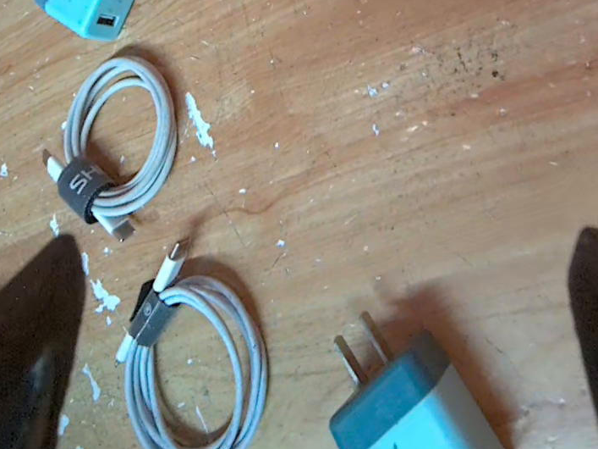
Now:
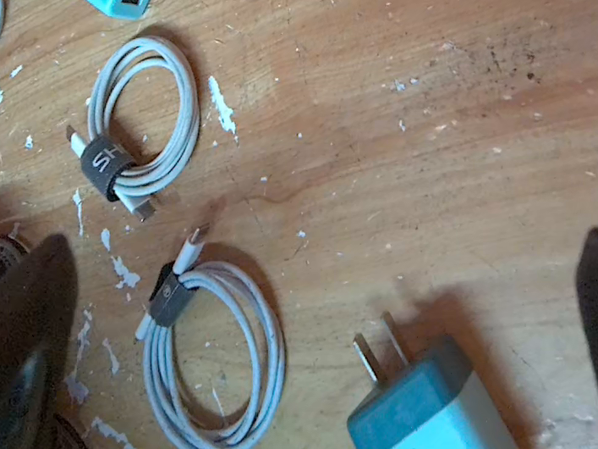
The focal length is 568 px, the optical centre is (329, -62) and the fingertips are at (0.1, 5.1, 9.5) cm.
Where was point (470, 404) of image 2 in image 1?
[448, 395]
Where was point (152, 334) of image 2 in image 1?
[133, 355]
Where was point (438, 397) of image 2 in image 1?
[417, 390]
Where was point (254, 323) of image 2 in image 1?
[236, 336]
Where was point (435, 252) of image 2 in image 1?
[411, 250]
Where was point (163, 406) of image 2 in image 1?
[146, 428]
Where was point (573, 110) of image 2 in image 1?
[535, 104]
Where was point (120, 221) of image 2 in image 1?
[98, 244]
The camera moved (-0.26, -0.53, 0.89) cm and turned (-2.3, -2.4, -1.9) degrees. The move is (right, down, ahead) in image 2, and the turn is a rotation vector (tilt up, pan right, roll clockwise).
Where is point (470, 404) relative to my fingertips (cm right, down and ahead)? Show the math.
Same point in image 1: (448, 395)
Lens distortion: small
Without the rotation = (448, 395) rotated by (2.3, 2.4, 1.9) degrees = (454, 366)
Parallax in y = 366 - 404 = -38 px
Pixels from centre = 366 - (-62) = 428 px
Depth = (focal length · move down - pixels from centre · move ahead) / parallax = (568 · (-0.53) - 428 · 0.89) / (-38) = (-301.04 - 380.92) / (-38) = -681.96 / (-38) = 17.9 cm
Right of the camera ≈ 4.5 cm
Down from the camera ≈ 13.7 cm
Offset = (right, down, depth) - fingertips = (4.5, 13.7, 17.9) - (0.1, 5.1, 9.5) = (4.4, 8.6, 8.4) cm
Would closing now pinch that exact spot? no
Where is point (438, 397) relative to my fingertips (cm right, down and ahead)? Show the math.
Same point in image 1: (417, 390)
Lens distortion: small
Without the rotation = (417, 390) rotated by (2.3, 2.4, 1.9) degrees = (424, 360)
Parallax in y = 360 - 397 = -37 px
Pixels from centre = 360 - (-62) = 422 px
Depth = (focal length · move down - pixels from centre · move ahead) / parallax = (568 · (-0.53) - 422 · 0.89) / (-37) = (-301.04 - 375.58) / (-37) = -676.62 / (-37) = 18.3 cm
Right of the camera ≈ 3.5 cm
Down from the camera ≈ 13.8 cm
Offset = (right, down, depth) - fingertips = (3.5, 13.8, 18.3) - (0.1, 5.1, 9.5) = (3.4, 8.7, 8.8) cm
Would closing now pinch that exact spot? no
